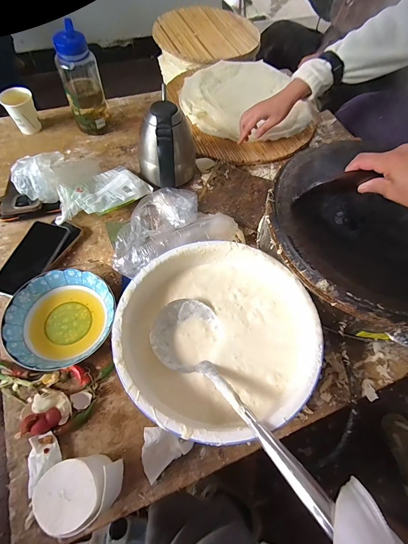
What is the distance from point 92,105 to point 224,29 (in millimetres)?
639

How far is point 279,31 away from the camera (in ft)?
3.969

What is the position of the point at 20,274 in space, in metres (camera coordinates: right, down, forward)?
(-0.341, 0.004, 0.532)

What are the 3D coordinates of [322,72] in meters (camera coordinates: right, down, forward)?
(0.237, -0.399, 0.571)

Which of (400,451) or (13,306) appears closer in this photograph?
(13,306)

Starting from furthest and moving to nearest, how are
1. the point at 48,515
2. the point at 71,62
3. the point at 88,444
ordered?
the point at 71,62
the point at 88,444
the point at 48,515

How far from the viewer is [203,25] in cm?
102.3

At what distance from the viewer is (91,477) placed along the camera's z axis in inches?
11.77

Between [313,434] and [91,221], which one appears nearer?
[91,221]

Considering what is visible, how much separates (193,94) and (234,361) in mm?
703

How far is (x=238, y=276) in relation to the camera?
50.5 centimetres

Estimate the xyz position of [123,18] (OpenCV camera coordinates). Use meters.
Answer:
(-0.462, -1.454, 1.640)

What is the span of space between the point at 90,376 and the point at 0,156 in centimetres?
59.6

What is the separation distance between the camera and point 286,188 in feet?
1.618

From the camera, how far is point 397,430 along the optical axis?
82.1cm

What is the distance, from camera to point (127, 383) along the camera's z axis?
0.365m

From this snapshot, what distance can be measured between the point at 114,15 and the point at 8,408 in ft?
6.720

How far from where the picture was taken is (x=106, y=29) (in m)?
1.647

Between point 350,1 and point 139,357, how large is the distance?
49.25 inches

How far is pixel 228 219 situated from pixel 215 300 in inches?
7.73

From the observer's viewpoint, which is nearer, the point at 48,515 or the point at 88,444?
the point at 48,515

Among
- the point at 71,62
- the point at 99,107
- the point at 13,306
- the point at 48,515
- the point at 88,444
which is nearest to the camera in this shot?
the point at 48,515

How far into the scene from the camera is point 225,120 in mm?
718
